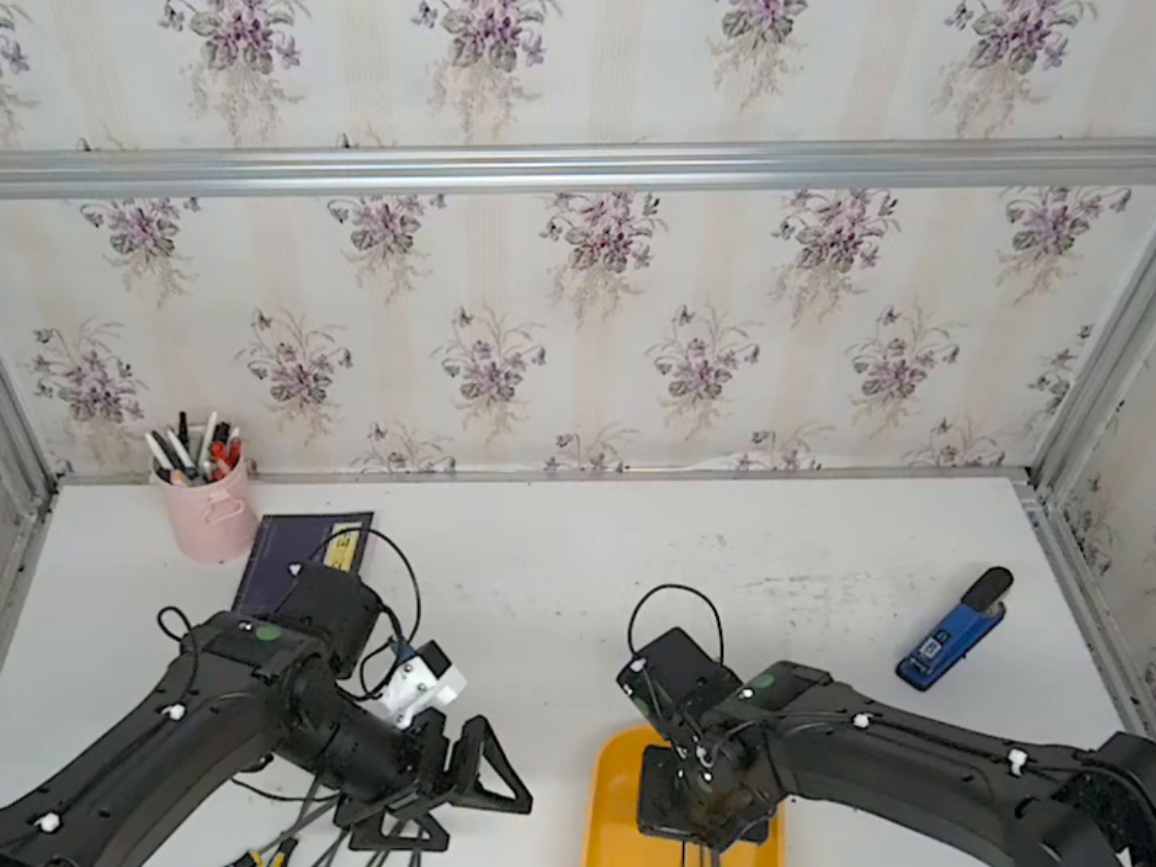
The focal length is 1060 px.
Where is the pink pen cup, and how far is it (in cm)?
(204, 474), 105.2 cm
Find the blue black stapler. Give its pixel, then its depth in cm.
(980, 608), 105.7 cm
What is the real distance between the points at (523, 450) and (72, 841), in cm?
84.1
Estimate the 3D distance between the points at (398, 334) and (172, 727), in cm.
67.0
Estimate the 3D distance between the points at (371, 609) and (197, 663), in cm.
16.3
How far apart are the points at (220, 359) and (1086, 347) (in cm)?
93.3
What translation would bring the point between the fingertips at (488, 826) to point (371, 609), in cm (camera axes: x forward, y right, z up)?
-4.8, -8.1, 16.4
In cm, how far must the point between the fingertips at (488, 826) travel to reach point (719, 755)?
20.5
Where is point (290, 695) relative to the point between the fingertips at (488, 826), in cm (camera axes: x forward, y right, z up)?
-16.5, -11.4, 11.6
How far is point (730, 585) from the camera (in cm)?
113.5
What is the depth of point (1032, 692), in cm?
106.0
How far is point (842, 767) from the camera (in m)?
0.612
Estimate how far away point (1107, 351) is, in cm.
113.2
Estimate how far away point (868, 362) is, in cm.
117.3
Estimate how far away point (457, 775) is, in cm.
70.5
